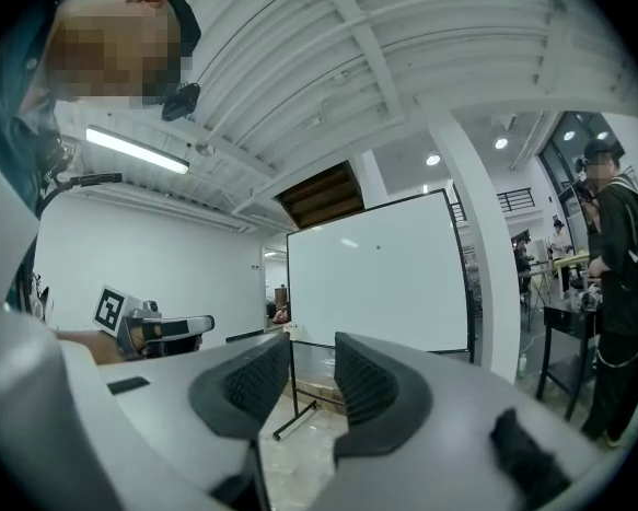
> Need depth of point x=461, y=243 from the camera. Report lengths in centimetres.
71.2 centimetres
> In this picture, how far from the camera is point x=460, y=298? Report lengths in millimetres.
687 millimetres
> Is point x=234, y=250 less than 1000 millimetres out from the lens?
no
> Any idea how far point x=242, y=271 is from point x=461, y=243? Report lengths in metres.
3.361 metres
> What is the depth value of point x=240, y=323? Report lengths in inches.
114.5 inches
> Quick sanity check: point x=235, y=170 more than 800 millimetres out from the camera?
yes
